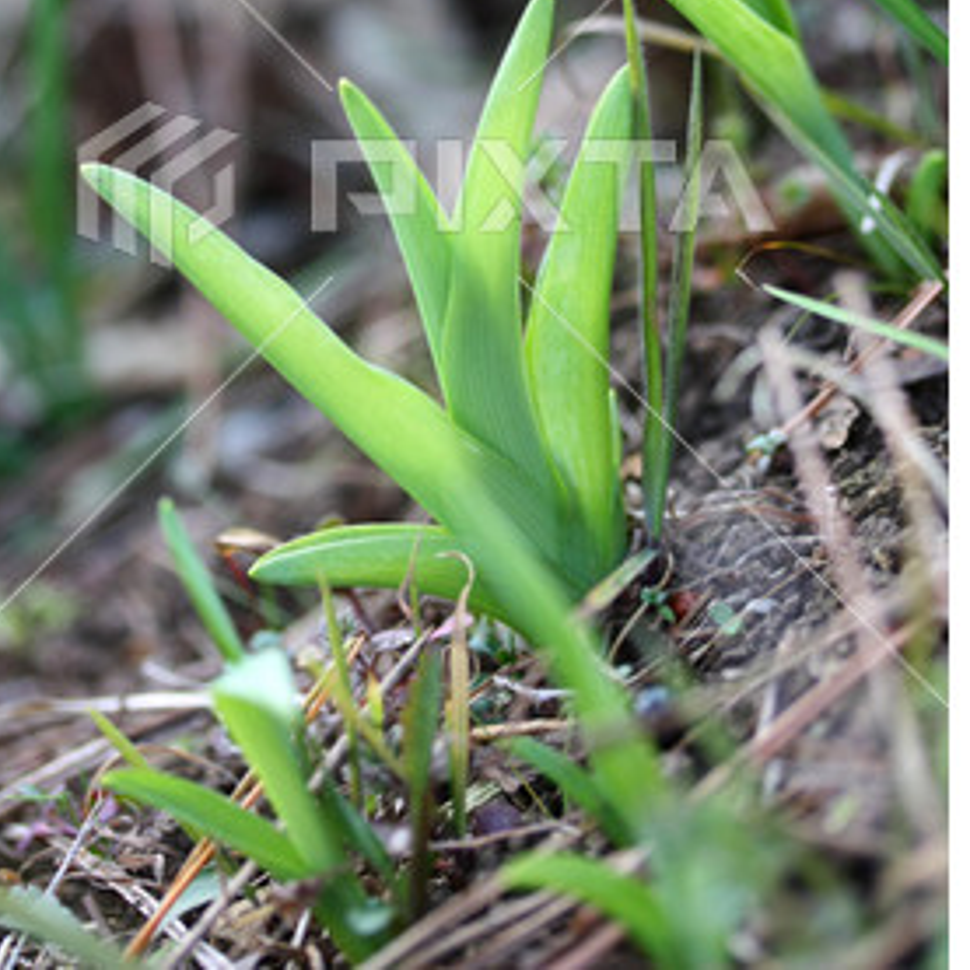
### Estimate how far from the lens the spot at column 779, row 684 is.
The depth is 13.6 in.

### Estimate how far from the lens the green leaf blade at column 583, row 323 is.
The depth is 14.7 in.

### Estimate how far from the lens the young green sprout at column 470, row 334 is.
The depth is 14.1 in.

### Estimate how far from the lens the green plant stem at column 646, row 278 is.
The depth is 15.3 in.

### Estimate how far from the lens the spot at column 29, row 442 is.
The depth is 28.7 in.

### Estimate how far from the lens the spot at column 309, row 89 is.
The depth is 32.5 in.

